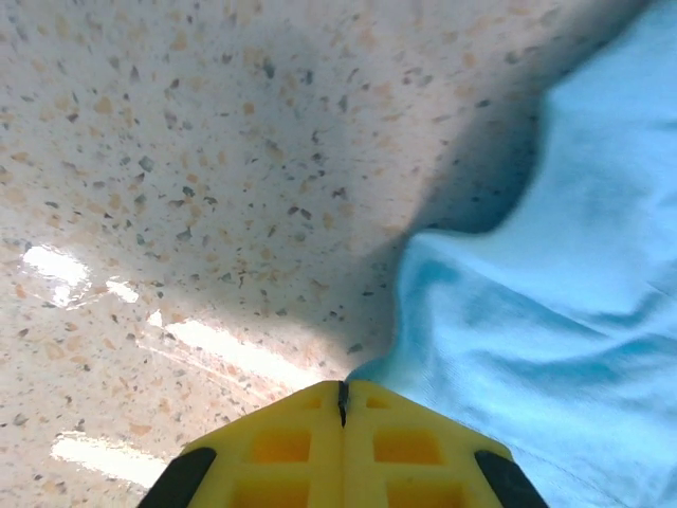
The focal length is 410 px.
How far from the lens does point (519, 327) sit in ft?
0.378

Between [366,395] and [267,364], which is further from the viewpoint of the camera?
[267,364]

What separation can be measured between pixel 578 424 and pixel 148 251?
140mm

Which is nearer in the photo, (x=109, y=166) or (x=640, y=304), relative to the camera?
(x=109, y=166)

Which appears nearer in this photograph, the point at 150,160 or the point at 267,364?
the point at 150,160

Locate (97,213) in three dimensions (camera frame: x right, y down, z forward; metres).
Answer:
(-0.052, -0.009, 0.088)

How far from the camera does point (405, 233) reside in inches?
4.11

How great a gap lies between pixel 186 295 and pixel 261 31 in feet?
0.201

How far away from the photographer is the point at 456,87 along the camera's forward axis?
0.093 meters

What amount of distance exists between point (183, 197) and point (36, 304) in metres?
0.042

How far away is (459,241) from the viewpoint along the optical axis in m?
0.104

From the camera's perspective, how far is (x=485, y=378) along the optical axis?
120 mm

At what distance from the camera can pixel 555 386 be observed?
0.410ft

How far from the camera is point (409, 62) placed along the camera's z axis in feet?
0.293

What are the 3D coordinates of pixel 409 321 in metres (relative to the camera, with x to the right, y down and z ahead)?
(0.019, 0.018, 0.111)

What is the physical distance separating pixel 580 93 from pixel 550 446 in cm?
11.1

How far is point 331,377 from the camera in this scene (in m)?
0.116
